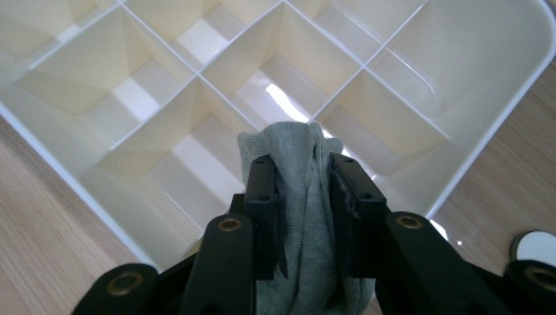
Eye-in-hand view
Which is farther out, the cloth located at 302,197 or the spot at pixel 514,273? The cloth located at 302,197.
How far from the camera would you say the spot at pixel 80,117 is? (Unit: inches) Approximately 7.0 inches.
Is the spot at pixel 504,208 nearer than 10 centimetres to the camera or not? No.
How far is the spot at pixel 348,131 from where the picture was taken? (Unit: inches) Approximately 7.4 inches.
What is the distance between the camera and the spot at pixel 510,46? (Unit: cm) Approximately 14.3 centimetres.
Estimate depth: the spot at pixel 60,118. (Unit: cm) Approximately 15.9 centimetres.
